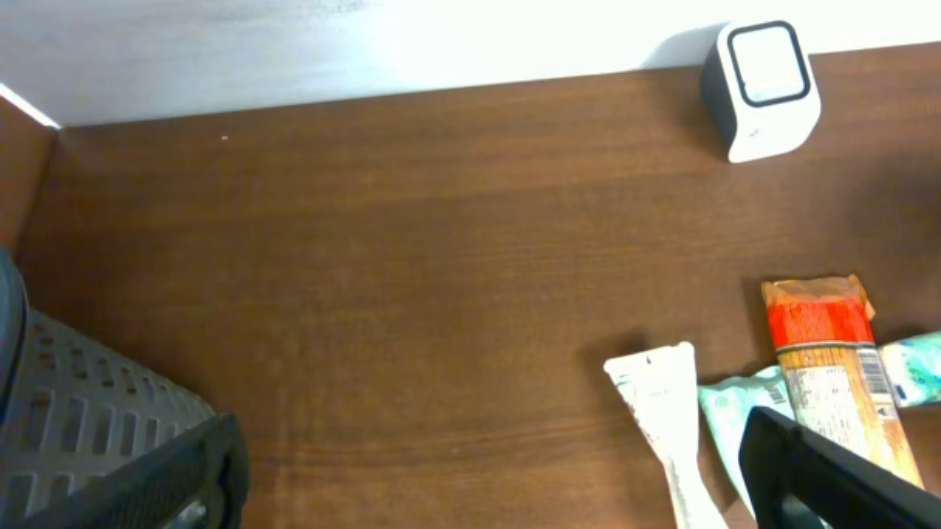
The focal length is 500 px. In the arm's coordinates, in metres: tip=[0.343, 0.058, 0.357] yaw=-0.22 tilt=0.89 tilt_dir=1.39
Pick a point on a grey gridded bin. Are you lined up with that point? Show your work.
Grey gridded bin: pixel (90, 409)
Going straight down, the gripper lands at: (515, 482)
Gap right in the image ≈ -0.231 m
Gap up in the image ≈ 0.031 m
Image right, in the arm's axes = (cos(yaw), sin(yaw)) = (cos(-0.22), sin(-0.22)) = (0.976, -0.218)
Image up, in the arm's axes = (-sin(yaw), cos(yaw)) = (0.218, 0.976)
Move = gap right × image right + gap up × image up = -0.231 × (0.976, -0.218) + 0.031 × (0.218, 0.976) = (-0.219, 0.081) m
Goal = tip + move = (0.343, 0.058) + (-0.219, 0.081) = (0.124, 0.139) m
Distance to move = √((-0.219)² + 0.081²) = 0.233 m
Lined up (within 0.02 m)? 0.233 ≥ 0.02, so no
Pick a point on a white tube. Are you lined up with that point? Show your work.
White tube: pixel (652, 375)
Going straight down, the gripper lands at: (515, 482)
Gap right in the image ≈ 0.119 m
Gap up in the image ≈ 0.085 m
Image right, in the arm's axes = (cos(yaw), sin(yaw)) = (cos(-0.22), sin(-0.22)) = (0.976, -0.218)
Image up, in the arm's axes = (-sin(yaw), cos(yaw)) = (0.218, 0.976)
Move = gap right × image right + gap up × image up = 0.119 × (0.976, -0.218) + 0.085 × (0.218, 0.976) = (0.135, 0.057) m
Goal = tip + move = (0.343, 0.058) + (0.135, 0.057) = (0.478, 0.115) m
Distance to move = √(0.135² + 0.057²) = 0.147 m
Lined up (within 0.02 m)? 0.147 ≥ 0.02, so no
